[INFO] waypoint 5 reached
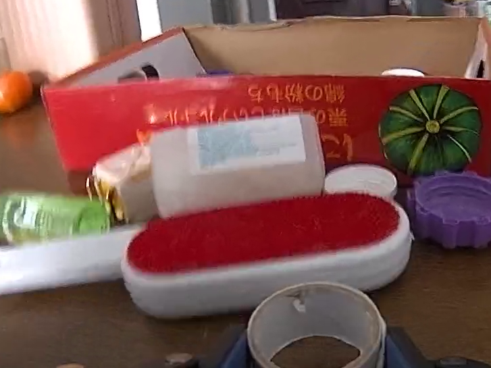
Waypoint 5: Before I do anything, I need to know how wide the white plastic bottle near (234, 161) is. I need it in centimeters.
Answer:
4.0 cm.
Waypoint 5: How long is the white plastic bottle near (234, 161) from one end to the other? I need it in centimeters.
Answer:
8.4 cm.
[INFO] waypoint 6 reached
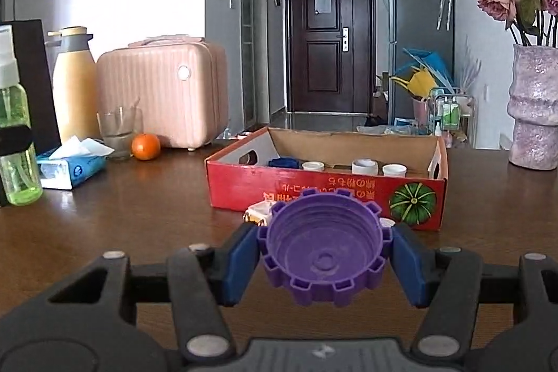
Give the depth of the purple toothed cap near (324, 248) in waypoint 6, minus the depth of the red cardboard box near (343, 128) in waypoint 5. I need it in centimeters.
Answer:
-15.2 cm.
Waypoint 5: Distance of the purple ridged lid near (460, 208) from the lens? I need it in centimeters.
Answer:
23.8 cm.
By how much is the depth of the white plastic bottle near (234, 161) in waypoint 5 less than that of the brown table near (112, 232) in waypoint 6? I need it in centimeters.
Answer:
22.8 cm.
